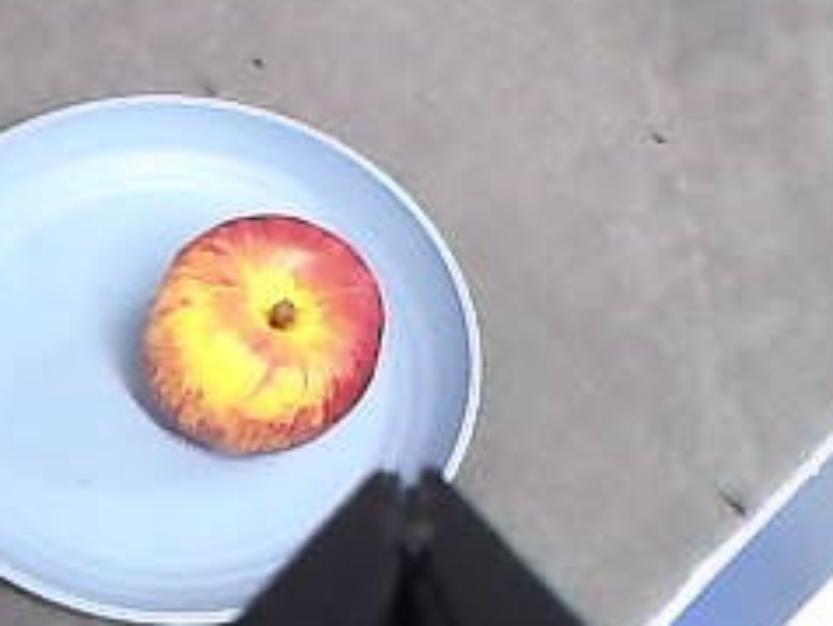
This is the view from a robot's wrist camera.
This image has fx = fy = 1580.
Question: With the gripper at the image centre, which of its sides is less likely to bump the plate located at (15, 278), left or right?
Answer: right

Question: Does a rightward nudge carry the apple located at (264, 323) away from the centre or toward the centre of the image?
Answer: toward the centre

